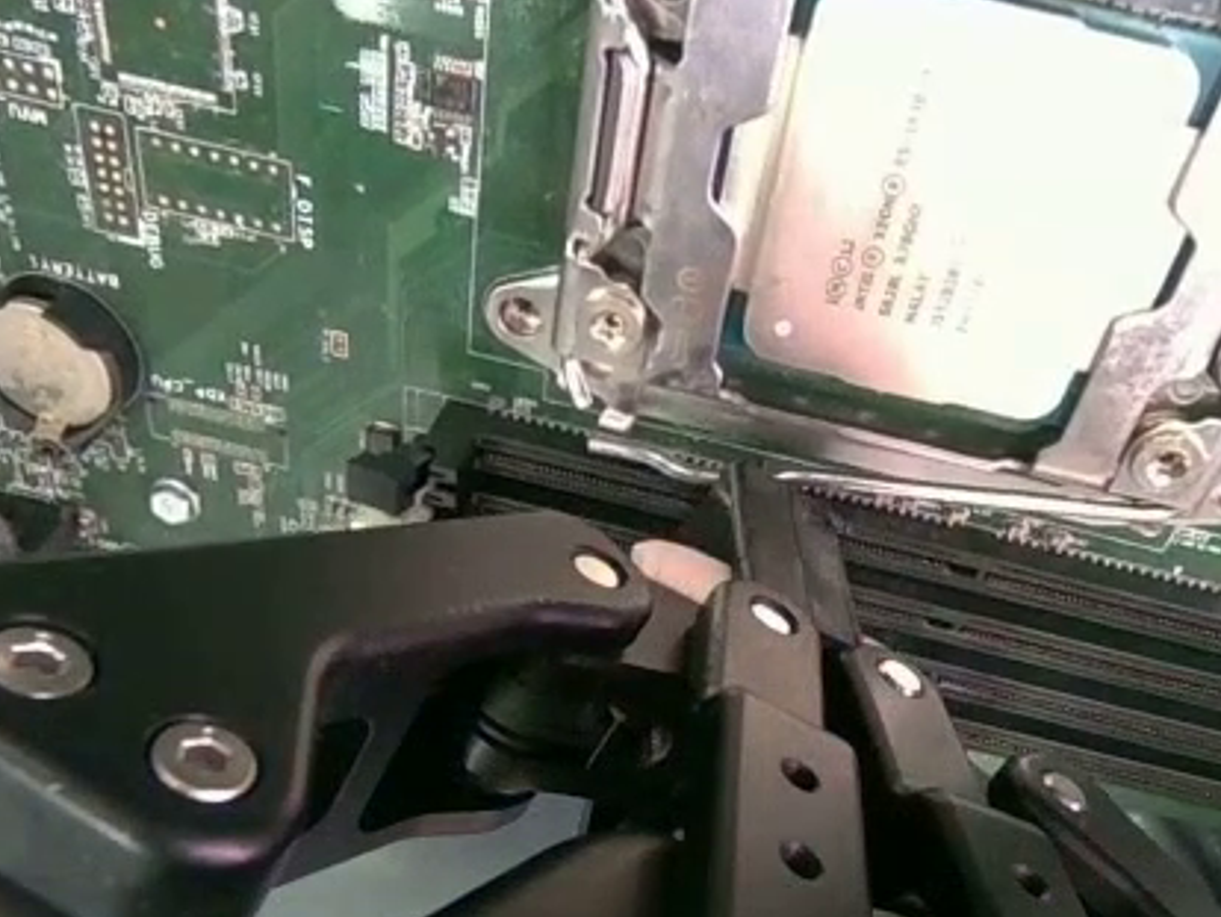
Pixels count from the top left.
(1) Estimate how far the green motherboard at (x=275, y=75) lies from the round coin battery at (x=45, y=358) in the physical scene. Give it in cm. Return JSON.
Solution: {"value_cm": 5.6}
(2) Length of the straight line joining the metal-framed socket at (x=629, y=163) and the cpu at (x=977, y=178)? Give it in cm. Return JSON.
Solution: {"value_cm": 3.8}
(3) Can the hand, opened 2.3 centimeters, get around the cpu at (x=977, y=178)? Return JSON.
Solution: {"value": false}
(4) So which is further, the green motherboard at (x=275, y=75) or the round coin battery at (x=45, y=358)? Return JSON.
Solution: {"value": "round coin battery"}
